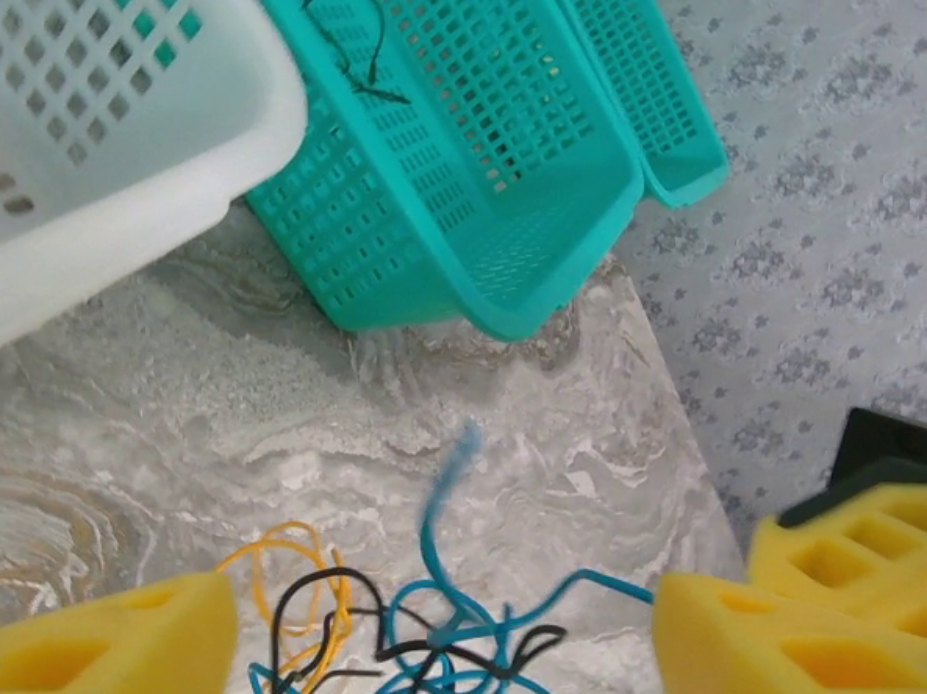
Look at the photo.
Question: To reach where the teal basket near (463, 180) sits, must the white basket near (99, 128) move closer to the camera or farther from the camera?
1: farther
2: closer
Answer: 1

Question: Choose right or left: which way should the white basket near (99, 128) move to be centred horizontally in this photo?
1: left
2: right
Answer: 2

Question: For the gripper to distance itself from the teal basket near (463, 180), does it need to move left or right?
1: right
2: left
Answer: 2

